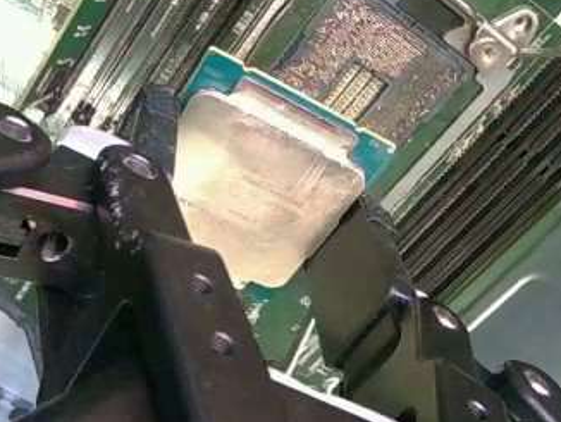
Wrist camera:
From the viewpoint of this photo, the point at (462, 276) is 25.6 cm away.
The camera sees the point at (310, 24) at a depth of 20.7 cm.
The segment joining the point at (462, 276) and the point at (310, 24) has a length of 11.0 cm.
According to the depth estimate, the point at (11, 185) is 9.5 cm from the camera.
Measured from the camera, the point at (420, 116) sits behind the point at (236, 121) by 8.8 cm.
